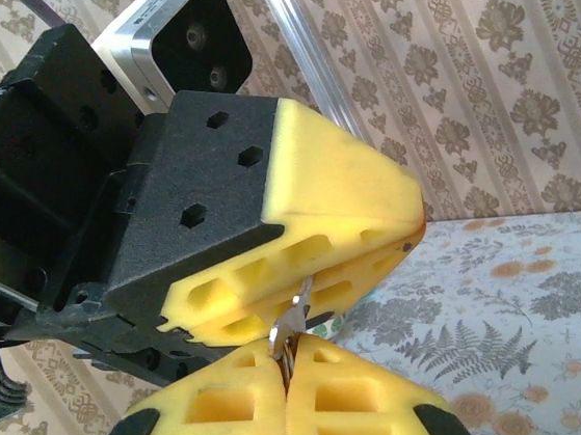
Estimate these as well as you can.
Measure the straight-line distance from the spot at 293,272 to the silvery key at 298,318. Answer in centimeters. 1.1cm
Measure the straight-line distance from the spot at 192,309 to the spot at 324,199. Answer in centimeters. 3.7cm
Measure the straight-line distance from the spot at 385,396 to the spot at 481,155. Answer in centimeters. 70.3cm
